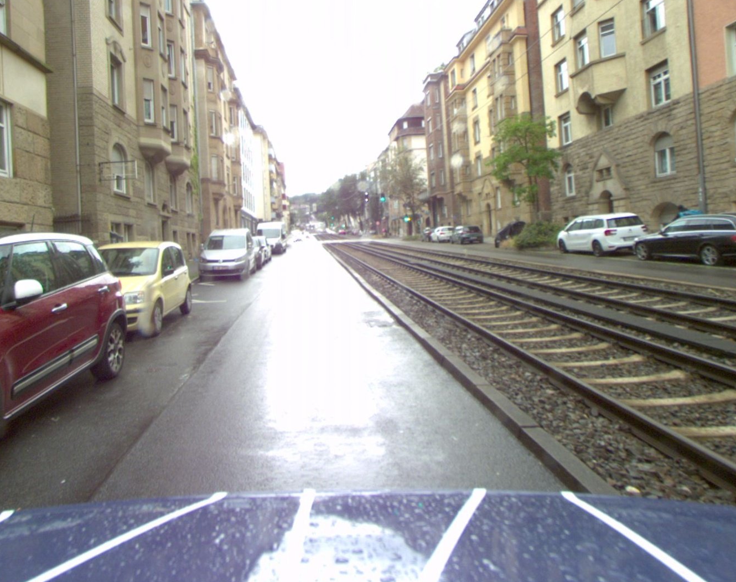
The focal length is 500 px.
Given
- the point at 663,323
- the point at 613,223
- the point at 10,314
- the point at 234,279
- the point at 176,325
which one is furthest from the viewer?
the point at 613,223

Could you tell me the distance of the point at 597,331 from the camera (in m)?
8.28

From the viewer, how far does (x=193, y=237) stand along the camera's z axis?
92.5ft

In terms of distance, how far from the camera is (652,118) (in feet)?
79.9

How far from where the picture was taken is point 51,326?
408 centimetres

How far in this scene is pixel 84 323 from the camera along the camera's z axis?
4800 mm

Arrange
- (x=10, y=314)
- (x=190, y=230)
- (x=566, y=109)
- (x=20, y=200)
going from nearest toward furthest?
(x=10, y=314), (x=20, y=200), (x=190, y=230), (x=566, y=109)

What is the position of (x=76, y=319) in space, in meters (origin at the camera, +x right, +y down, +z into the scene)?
(-2.77, 0.27, 4.49)

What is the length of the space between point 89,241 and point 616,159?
25.2 meters

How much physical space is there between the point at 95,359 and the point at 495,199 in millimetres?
42555

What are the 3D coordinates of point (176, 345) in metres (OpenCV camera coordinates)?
(-3.06, 0.84, 7.76)

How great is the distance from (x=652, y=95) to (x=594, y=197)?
6.42 m

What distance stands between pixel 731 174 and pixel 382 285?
14.9 meters

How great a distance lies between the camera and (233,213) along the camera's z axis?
44.0 metres

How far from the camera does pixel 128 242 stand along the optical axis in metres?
18.6

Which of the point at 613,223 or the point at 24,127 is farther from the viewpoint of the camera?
the point at 613,223

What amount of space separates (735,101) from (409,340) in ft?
63.7

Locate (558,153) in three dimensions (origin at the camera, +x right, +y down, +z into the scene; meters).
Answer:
(10.16, -7.63, 28.39)

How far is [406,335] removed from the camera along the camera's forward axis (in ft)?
25.8

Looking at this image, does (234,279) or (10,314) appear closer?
(10,314)

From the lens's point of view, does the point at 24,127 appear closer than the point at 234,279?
Yes

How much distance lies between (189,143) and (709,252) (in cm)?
2218

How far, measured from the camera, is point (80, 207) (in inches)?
594
